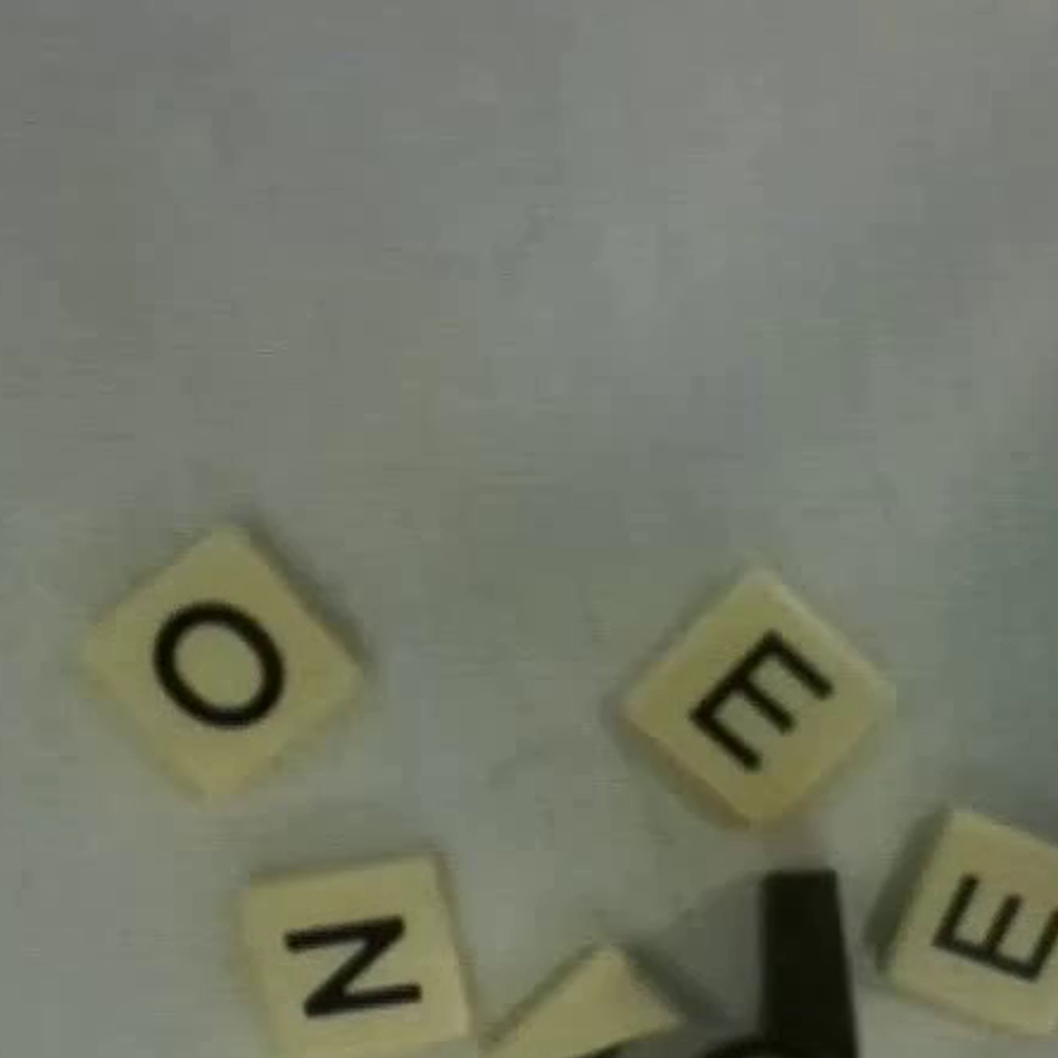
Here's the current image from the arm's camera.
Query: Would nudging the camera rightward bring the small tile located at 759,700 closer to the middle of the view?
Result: Yes.
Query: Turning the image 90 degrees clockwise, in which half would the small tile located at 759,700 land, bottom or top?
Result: Bottom.
